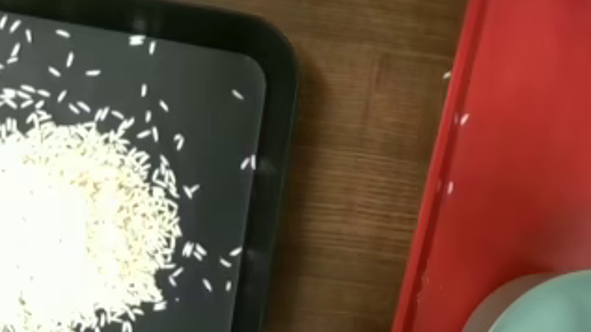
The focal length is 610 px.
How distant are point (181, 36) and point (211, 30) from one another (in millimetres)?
15

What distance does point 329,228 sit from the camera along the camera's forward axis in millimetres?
305

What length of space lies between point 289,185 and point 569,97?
0.15 meters

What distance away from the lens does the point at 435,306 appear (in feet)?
1.02

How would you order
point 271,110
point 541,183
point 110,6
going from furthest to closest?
point 541,183, point 271,110, point 110,6

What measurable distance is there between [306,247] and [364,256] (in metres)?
0.03

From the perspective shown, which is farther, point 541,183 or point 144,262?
point 541,183

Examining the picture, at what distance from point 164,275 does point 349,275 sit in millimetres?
92

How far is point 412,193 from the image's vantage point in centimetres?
31.0

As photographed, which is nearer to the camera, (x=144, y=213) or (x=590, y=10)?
(x=144, y=213)

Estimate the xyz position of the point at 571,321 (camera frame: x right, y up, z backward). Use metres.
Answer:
(0.149, -0.084, -0.320)

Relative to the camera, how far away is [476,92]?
0.31 metres

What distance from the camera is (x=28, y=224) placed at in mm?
282

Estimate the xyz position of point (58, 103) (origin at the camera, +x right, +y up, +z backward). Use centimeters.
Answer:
(-10.9, 2.8, -28.2)

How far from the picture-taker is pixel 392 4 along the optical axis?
0.30 m

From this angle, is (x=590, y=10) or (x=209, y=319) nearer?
(x=209, y=319)

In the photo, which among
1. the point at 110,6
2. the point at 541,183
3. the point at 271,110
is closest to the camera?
the point at 110,6

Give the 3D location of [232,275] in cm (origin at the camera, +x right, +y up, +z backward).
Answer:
(-3.1, -5.4, -29.7)

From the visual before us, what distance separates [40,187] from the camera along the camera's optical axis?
0.927 feet

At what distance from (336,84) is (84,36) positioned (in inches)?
4.74

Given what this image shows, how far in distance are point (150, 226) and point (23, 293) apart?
68 millimetres

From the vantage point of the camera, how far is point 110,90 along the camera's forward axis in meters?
0.28

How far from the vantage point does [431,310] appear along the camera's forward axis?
31.2 centimetres
